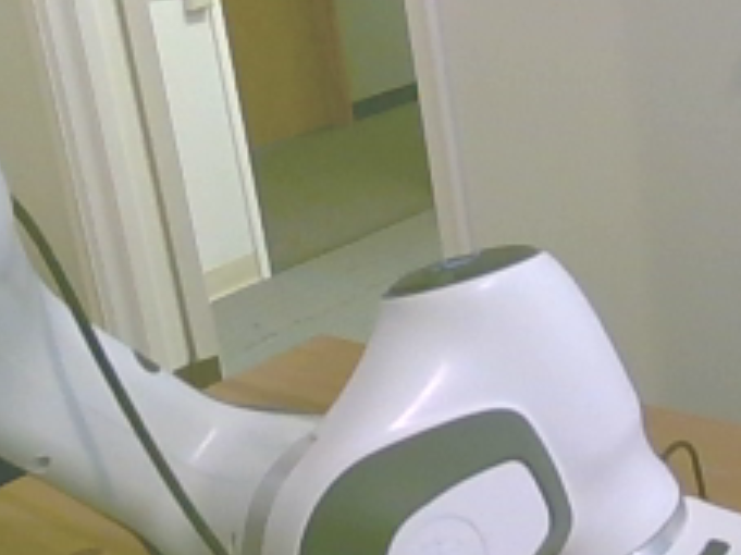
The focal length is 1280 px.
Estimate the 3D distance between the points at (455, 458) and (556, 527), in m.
0.051
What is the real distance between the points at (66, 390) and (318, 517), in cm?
12.5
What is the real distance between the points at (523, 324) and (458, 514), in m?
0.080
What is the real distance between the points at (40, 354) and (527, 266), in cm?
19.1
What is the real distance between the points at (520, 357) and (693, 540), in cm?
11.1
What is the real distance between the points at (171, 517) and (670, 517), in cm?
20.6
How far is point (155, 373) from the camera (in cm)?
53.3
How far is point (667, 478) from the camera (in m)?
0.536
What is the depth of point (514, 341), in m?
0.496
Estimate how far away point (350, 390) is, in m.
0.495
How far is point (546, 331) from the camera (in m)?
0.502
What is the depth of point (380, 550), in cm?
44.0
